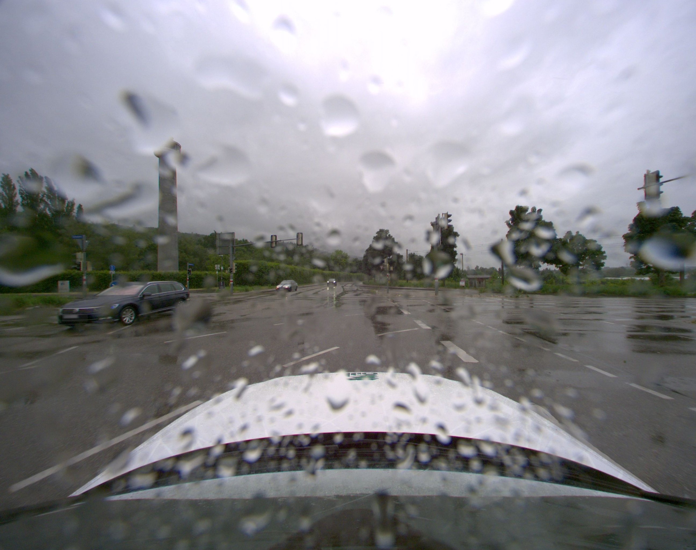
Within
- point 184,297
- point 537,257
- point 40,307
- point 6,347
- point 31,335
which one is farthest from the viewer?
point 537,257

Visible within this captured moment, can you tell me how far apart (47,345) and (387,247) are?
127ft

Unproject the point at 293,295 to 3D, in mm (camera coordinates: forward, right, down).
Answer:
(22159, -5026, 1876)

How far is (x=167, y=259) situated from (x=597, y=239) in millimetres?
95751

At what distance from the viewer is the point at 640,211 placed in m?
26.5

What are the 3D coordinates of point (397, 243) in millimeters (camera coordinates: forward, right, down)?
(43990, 7484, -4974)

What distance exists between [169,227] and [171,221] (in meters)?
1.86

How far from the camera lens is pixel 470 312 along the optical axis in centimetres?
1080

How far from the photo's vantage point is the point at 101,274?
33.3m

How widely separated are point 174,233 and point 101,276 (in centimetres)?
4823

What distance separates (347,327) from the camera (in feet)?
25.7

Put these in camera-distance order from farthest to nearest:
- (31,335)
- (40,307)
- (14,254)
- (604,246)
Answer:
(14,254)
(604,246)
(40,307)
(31,335)

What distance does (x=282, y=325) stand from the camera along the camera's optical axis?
332 inches

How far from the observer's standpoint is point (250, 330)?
25.2 feet

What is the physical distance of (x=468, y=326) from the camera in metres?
7.77

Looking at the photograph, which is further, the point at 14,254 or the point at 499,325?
the point at 14,254

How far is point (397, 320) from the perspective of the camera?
897 centimetres

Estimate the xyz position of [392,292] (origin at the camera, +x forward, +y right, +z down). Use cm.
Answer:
(2520, 384, 183)

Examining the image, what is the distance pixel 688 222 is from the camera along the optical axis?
23.9m

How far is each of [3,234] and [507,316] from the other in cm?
11436

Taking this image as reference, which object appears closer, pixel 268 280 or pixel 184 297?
pixel 184 297

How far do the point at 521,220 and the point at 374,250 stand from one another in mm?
21009

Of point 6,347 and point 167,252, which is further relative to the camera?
point 167,252
